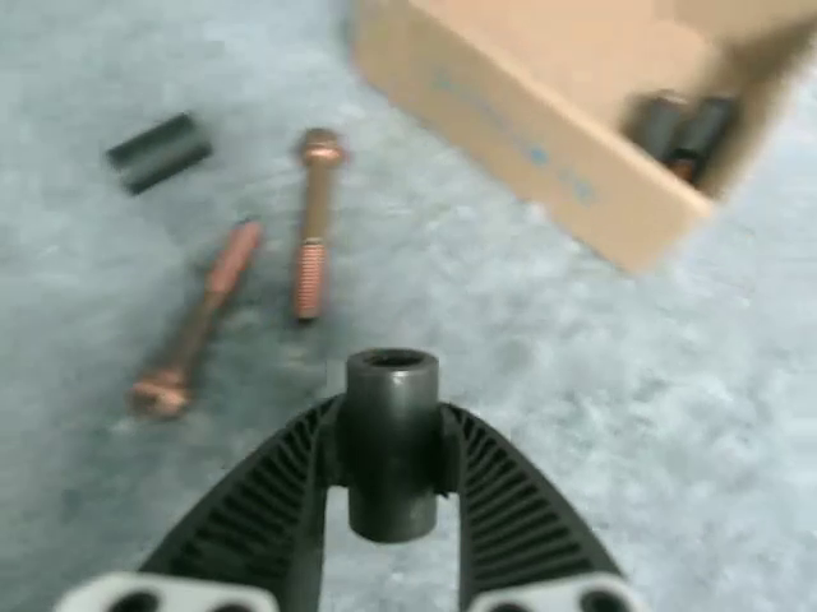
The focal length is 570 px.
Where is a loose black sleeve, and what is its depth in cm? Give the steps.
Pixel: (157, 152)
Opposite edges: (119, 173), (204, 131)
Apparent span = √((204 - 119)² + (173 - 131)²) = 95 px
Physical span ≈ 3.4 cm
Distance from the camera = focal length × physical span / apparent span = 570 × 3.4 / 95 = 20.4 cm
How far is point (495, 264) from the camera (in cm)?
22.9
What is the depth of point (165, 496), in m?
0.177
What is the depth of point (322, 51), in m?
0.257
